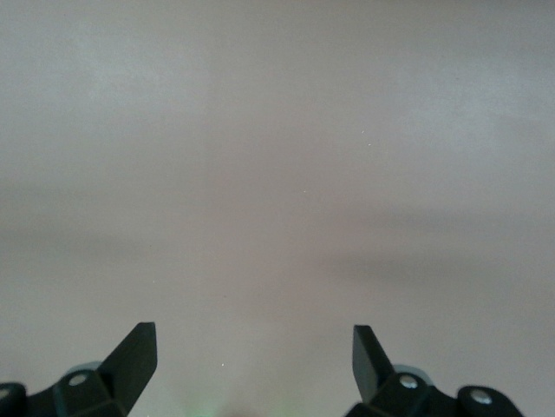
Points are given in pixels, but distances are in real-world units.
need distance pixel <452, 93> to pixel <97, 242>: roughly 63.4 centimetres
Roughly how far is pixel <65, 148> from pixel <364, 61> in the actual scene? roughly 49.4 centimetres
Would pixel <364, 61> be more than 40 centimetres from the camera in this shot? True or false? true
